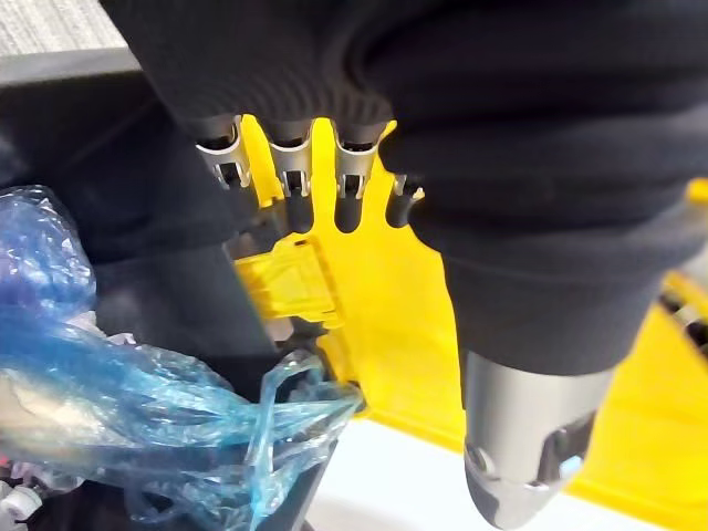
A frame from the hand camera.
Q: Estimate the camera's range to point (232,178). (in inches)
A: 5.6in.
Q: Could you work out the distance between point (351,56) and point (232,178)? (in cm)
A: 9.8cm.
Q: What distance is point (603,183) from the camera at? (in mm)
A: 63mm.
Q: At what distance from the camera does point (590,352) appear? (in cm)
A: 8.3cm.
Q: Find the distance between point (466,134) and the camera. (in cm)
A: 6.9cm.
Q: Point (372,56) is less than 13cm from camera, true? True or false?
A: True.
